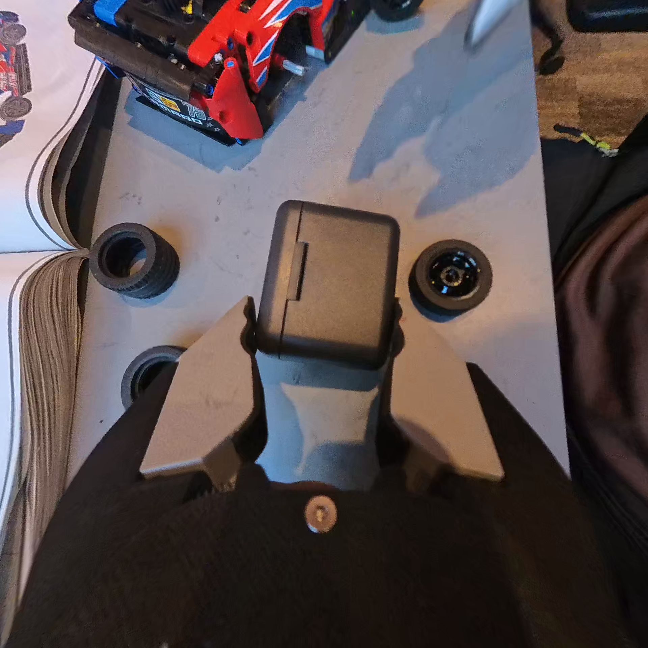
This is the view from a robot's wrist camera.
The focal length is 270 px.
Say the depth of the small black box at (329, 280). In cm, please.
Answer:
11.8cm.
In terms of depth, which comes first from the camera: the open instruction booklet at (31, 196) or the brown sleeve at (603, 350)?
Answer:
The open instruction booklet.
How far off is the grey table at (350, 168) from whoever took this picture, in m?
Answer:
0.184m.
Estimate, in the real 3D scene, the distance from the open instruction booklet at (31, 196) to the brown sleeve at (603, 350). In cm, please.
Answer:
38.2cm.
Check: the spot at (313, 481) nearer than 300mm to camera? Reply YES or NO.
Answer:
YES.
